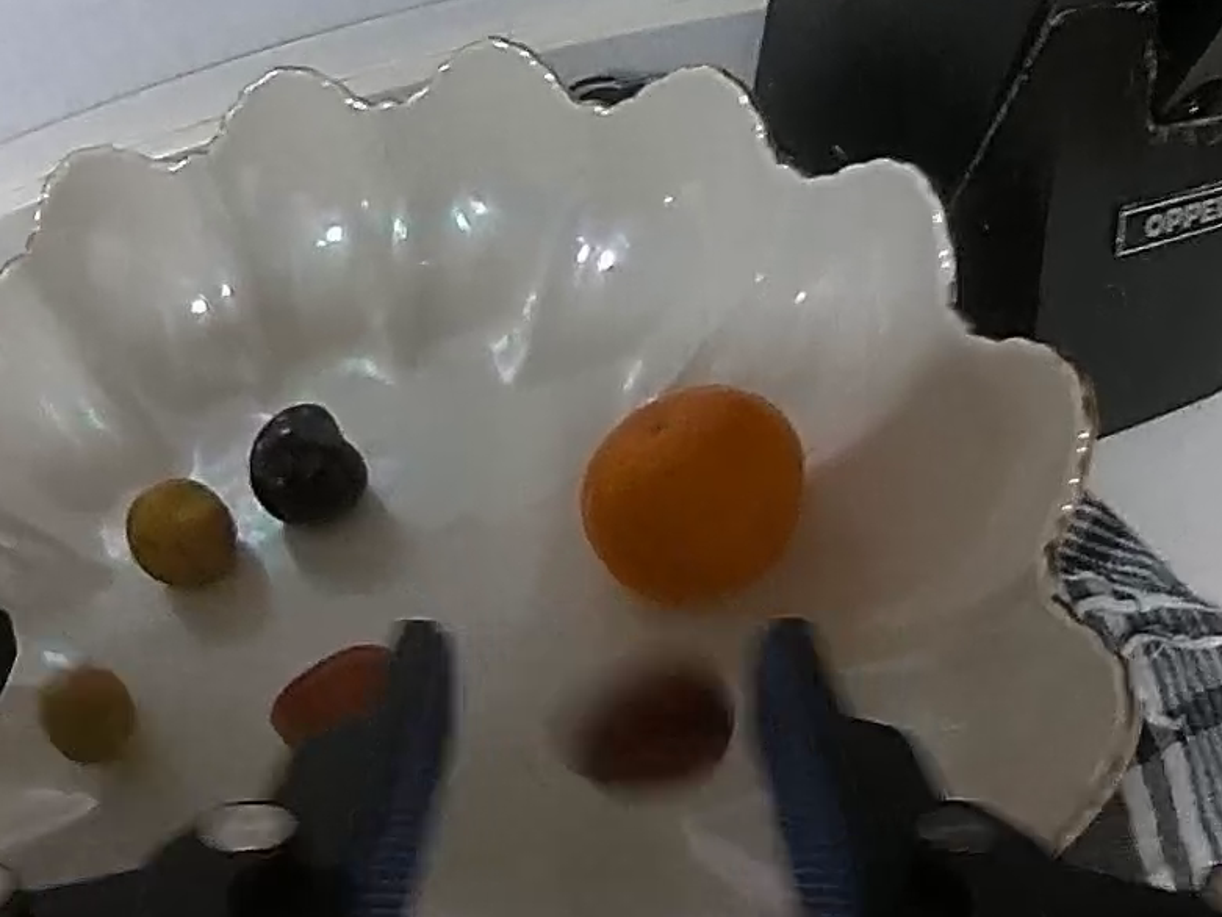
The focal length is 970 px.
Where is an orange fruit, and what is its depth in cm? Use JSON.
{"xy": [697, 492], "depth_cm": 18.4}
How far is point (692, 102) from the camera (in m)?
0.23
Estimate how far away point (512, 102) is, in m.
0.25
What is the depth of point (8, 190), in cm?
28.6
